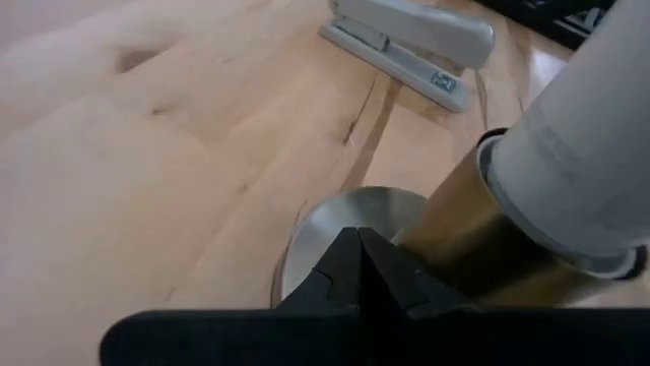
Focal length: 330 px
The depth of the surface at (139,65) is 163 mm.
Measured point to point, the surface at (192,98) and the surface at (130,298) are 98 mm apart.
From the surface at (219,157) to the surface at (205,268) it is 51 mm.
